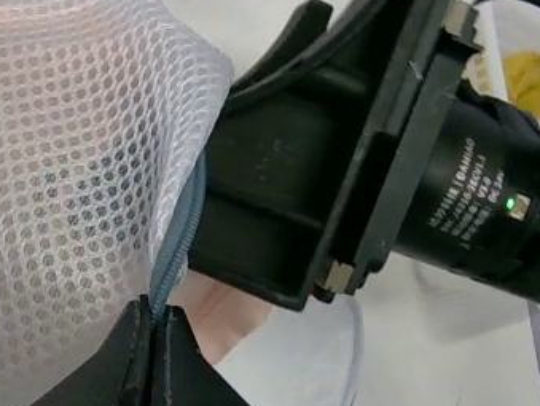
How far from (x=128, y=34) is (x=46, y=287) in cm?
7.0

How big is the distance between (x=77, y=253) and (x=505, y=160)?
5.30 inches

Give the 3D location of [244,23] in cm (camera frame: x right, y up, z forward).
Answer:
(-1.8, 12.0, 42.6)

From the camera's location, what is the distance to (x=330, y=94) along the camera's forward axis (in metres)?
0.17

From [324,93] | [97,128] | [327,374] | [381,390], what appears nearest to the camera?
[97,128]

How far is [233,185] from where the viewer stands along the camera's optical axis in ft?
0.57

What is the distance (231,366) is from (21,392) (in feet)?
0.70

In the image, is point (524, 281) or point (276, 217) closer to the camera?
point (276, 217)

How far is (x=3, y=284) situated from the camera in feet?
0.47

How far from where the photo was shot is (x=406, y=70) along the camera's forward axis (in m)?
0.17

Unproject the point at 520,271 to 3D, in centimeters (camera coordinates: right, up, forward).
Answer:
(8.2, -2.3, 21.8)

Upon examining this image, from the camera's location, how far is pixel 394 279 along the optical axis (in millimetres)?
516

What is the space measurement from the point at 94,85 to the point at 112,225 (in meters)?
0.04

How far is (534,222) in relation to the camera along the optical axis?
0.686 feet

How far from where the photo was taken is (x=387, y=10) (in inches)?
6.87

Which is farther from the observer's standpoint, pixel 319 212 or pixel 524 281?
pixel 524 281

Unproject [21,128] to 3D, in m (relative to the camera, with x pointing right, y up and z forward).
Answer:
(-0.062, 0.019, 0.150)

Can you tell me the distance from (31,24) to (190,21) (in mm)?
232

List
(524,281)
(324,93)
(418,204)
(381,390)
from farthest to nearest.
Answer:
(381,390)
(524,281)
(418,204)
(324,93)

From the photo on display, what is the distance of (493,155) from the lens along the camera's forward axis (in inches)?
8.00

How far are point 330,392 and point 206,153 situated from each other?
29.1 centimetres

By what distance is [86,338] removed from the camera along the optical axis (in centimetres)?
14.5

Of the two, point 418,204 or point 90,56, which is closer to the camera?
point 90,56
